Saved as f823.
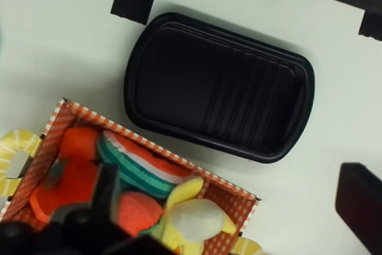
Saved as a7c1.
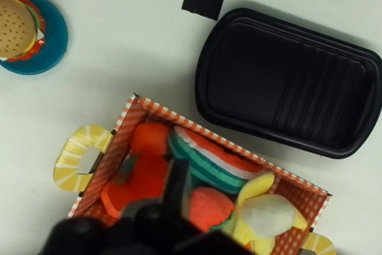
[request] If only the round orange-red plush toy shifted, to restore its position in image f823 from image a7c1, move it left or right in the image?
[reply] left
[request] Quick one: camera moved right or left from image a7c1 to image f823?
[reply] right
